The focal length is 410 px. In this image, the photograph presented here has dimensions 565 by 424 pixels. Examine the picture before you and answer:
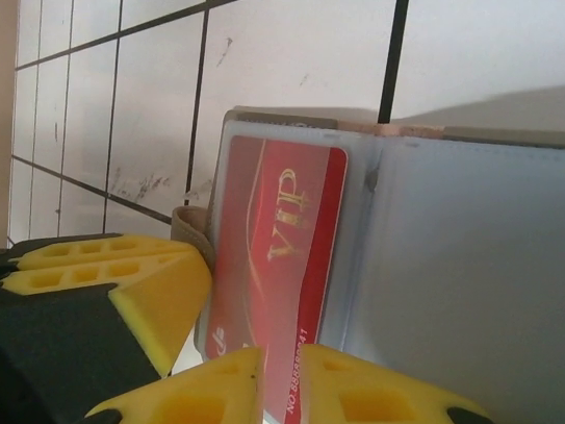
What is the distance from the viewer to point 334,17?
12.8 centimetres

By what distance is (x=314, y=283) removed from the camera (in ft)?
0.39

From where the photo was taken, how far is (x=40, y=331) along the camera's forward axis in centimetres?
11.2

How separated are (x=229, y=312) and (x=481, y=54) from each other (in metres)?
0.11

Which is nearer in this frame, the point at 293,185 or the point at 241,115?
the point at 293,185

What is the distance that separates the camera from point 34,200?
0.40 m

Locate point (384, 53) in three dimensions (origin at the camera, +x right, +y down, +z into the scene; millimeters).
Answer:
(29, -44, 116)

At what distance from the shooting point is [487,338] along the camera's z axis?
0.09 meters

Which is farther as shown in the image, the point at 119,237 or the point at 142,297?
the point at 119,237

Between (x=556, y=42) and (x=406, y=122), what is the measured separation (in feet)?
0.12

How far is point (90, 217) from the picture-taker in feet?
0.94

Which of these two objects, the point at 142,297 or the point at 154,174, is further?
the point at 154,174

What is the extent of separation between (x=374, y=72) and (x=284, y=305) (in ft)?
0.24

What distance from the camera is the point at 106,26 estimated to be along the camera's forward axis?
0.26m

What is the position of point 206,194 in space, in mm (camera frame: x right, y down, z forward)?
(-33, -8, 179)

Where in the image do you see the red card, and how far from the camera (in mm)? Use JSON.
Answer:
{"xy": [274, 263], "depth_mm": 130}

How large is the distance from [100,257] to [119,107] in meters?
0.14

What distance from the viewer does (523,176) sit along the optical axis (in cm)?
8.2
